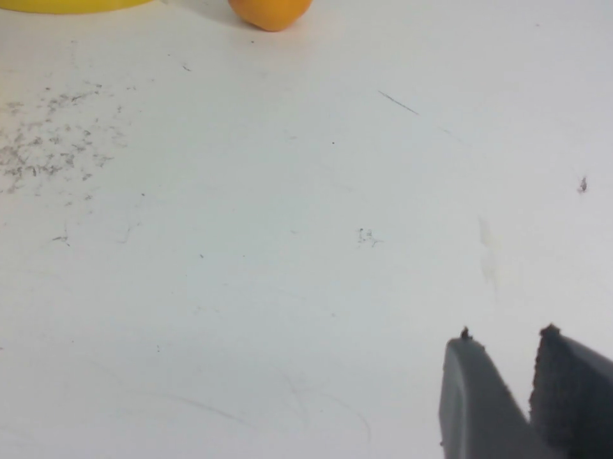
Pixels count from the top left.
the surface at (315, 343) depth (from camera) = 248 millimetres
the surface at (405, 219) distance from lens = 306 millimetres
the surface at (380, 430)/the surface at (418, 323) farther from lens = the surface at (418, 323)
